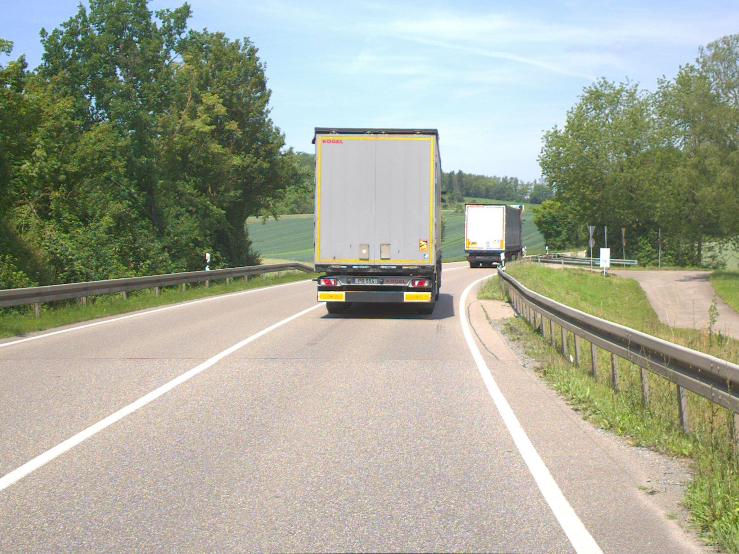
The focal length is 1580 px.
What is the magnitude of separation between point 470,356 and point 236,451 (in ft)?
34.8

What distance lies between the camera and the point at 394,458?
11475 mm

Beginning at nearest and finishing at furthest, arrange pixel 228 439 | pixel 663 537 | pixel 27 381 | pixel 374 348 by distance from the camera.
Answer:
pixel 663 537 → pixel 228 439 → pixel 27 381 → pixel 374 348

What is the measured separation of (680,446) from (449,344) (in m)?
13.1

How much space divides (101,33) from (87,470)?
156 ft

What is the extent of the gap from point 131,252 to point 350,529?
4644 cm

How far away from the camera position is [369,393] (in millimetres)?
16570

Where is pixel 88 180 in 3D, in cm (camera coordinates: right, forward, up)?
(-912, 5145, 311)

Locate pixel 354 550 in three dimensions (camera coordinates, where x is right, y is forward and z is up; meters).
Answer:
(-0.08, 7.99, -1.37)

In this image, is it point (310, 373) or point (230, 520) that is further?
point (310, 373)

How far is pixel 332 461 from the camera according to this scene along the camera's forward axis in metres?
11.2

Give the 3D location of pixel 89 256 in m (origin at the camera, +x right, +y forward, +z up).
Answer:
(-8.10, 45.92, 0.58)

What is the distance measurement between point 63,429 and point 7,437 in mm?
678

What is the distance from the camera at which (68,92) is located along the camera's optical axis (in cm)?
4903

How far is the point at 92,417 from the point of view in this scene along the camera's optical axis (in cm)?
1429

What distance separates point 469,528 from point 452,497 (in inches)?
41.5

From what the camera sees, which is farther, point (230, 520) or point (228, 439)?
point (228, 439)

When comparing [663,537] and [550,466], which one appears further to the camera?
[550,466]

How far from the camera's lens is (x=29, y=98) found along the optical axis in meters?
40.2

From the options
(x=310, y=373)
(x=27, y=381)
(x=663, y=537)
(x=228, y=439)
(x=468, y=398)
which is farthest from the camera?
(x=310, y=373)

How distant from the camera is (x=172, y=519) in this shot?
898cm

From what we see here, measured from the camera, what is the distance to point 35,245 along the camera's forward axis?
40761 millimetres

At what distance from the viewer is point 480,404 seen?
1548 centimetres
